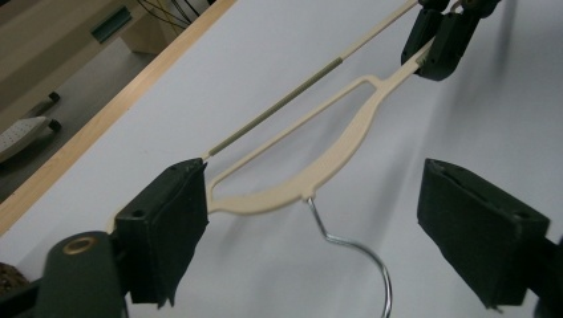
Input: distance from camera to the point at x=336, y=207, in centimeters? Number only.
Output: 24.4
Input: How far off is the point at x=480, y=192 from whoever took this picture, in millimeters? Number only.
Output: 73
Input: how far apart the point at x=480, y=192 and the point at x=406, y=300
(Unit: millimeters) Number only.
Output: 151
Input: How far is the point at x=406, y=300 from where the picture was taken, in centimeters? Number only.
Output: 19.2
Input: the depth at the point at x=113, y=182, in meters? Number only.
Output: 0.334
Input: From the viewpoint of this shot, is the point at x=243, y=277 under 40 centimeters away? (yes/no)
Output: yes
